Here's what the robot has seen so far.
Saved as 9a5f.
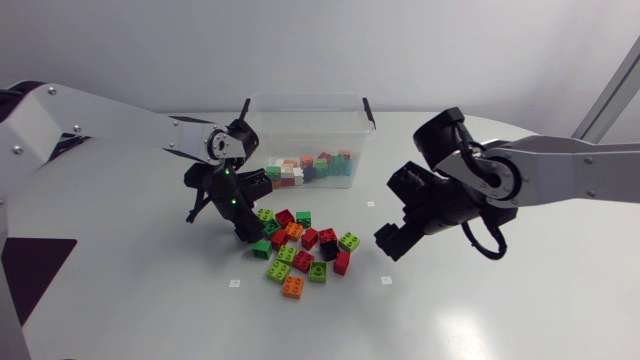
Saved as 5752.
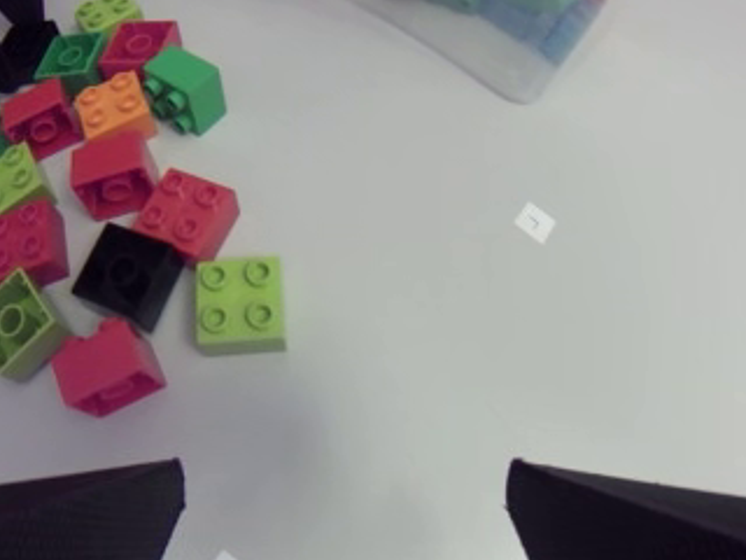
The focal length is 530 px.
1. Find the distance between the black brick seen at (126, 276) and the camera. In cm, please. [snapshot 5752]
18.8 centimetres.
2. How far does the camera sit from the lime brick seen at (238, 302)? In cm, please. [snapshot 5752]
18.6 centimetres.
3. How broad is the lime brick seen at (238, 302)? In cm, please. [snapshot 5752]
3.2 centimetres.
